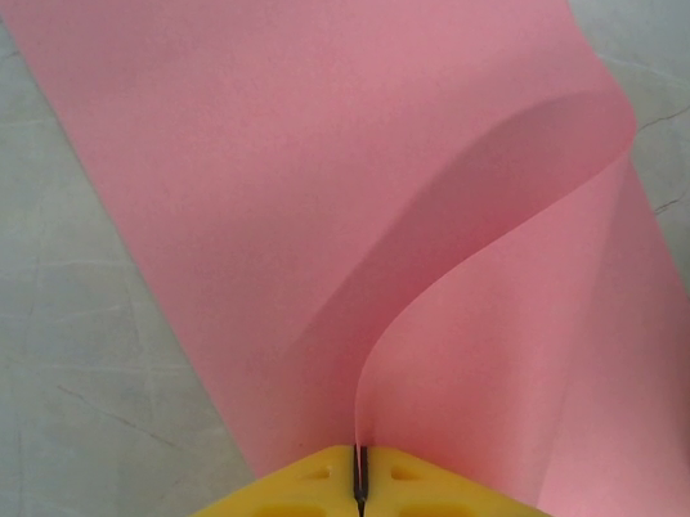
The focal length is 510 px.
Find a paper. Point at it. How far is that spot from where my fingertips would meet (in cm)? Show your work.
Where the fingertips would meet: at (362, 475), depth ≈ 9.3 cm
Paper: at (340, 167), depth ≈ 9.1 cm
Forward = object depth - fingertip depth = 9.1 - 9.3 = -0.2 cm
Right of the fingertips ≈ -0.4 cm
Down from the fingertips ≈ -5.6 cm
Straight-line distance = √(forward² + right² + down²) = √((-0.2)² + (-0.4)² + (-5.6)²) = 5.6 cm
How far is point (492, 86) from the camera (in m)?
0.10
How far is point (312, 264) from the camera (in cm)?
9.1
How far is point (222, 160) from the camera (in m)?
0.09
